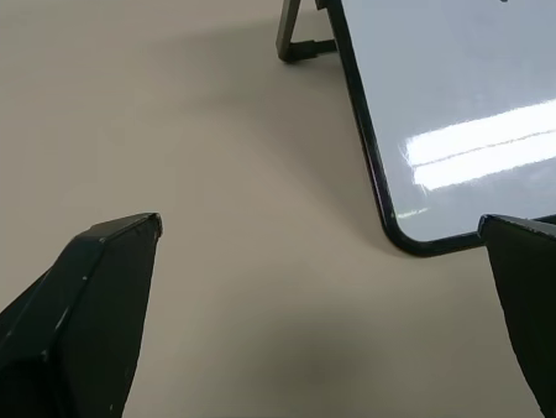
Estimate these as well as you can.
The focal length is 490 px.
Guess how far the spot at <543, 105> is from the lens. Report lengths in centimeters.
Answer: It's 17.4 centimetres away.
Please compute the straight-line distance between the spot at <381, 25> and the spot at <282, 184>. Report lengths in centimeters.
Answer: About 7.4 centimetres apart.
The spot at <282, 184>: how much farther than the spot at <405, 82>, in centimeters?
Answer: About 3.0 centimetres further away.
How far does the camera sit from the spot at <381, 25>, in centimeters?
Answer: It's roughly 17.9 centimetres from the lens.
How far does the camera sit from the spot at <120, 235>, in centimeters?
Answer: About 8.1 centimetres from the camera.
